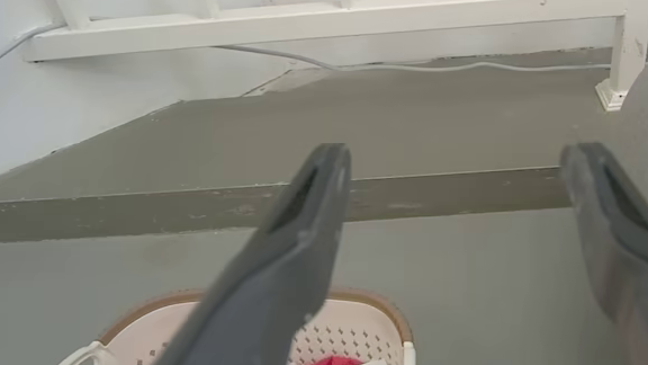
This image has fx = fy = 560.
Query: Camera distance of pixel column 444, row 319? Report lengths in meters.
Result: 0.644 m
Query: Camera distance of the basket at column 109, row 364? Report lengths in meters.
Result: 0.567 m
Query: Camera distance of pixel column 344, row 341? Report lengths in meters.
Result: 0.568 m
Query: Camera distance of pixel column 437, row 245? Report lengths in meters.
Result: 0.732 m
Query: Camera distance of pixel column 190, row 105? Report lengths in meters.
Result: 1.026 m
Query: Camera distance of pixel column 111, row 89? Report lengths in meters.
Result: 0.975 m
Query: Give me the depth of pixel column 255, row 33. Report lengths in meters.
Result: 0.794 m
